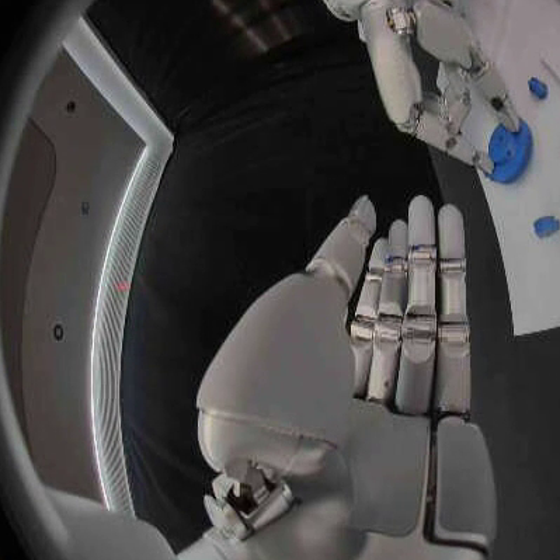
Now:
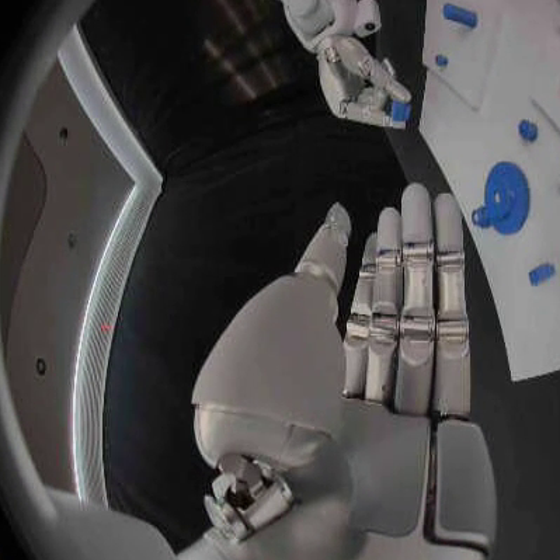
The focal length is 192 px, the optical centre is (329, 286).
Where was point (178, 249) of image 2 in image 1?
[191, 204]
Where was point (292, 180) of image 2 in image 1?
[306, 133]
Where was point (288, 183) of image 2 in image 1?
[301, 135]
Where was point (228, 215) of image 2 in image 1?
[240, 168]
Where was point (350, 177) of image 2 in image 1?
[364, 131]
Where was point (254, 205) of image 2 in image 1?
[267, 158]
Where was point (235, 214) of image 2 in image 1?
[247, 167]
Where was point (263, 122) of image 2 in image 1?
[275, 76]
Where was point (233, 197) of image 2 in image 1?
[246, 150]
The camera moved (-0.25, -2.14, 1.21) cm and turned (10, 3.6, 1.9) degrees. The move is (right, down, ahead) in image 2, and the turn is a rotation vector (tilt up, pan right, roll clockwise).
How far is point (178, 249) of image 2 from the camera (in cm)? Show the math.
In image 1: (191, 204)
Lens distortion: too large to triangulate
Depth: about 84.5 cm
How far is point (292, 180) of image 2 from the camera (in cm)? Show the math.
In image 1: (306, 133)
Lens distortion: too large to triangulate
Depth: about 92.0 cm
